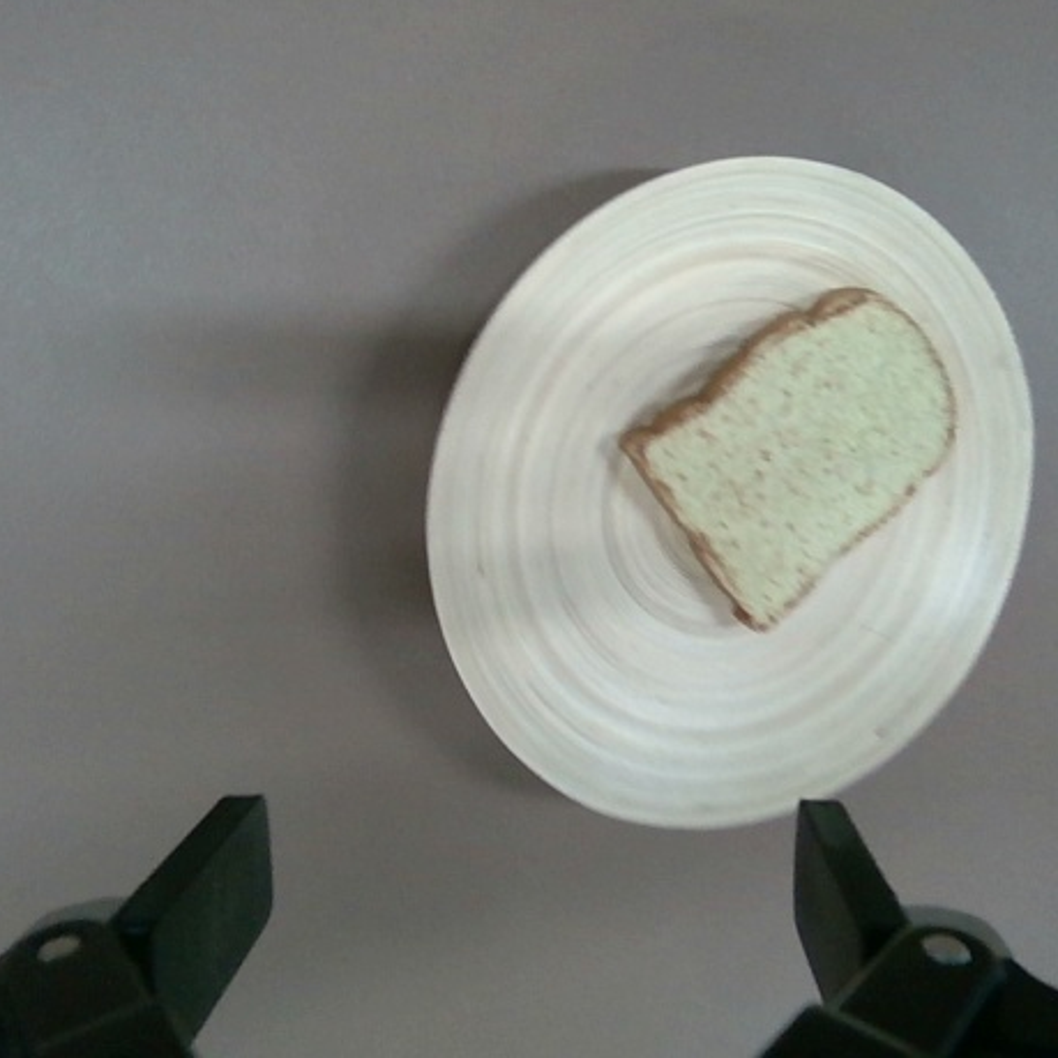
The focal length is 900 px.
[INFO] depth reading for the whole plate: 0.385 m.
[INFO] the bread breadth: 0.145 m.
